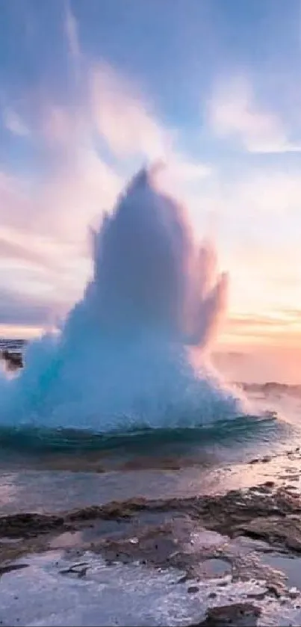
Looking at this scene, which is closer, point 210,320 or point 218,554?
point 218,554

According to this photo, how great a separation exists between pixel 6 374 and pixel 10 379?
71 cm

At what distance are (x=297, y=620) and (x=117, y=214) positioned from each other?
14.8 metres

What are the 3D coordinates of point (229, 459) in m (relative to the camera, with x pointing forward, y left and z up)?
(11.74, -1.69, -3.12)

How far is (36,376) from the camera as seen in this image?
16.9 meters

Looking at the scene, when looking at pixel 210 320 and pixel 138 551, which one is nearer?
pixel 138 551

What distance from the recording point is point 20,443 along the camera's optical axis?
43.2 ft

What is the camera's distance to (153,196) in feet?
59.5

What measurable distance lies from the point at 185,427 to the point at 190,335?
12.6 feet

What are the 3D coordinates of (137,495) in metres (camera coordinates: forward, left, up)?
(9.00, 0.22, -2.97)

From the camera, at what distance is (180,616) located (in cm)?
490

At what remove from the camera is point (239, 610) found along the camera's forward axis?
16.4 ft

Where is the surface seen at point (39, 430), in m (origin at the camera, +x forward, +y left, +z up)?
(14.53, 2.92, -3.10)

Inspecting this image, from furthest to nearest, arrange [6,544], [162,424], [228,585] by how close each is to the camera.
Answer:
1. [162,424]
2. [6,544]
3. [228,585]

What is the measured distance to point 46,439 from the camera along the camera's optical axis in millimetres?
13484

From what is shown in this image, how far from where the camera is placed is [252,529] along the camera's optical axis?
7.32 meters

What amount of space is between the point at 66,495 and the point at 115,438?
16.0 feet

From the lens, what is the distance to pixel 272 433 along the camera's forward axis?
14594mm

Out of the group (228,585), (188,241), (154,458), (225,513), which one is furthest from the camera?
(188,241)

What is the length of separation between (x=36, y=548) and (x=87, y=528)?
0.88 m

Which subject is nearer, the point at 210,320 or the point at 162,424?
the point at 162,424

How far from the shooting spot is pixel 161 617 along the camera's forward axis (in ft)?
16.0

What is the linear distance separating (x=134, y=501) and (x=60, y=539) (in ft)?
6.27
